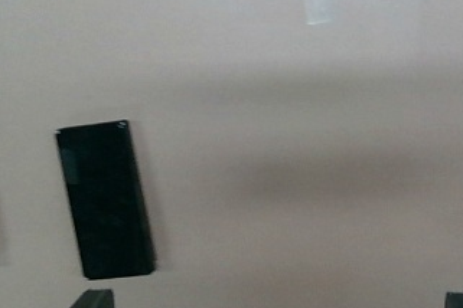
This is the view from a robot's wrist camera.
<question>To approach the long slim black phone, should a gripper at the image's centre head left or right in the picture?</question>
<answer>Left.</answer>
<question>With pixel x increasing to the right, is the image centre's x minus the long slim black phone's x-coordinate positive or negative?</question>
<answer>Positive.</answer>
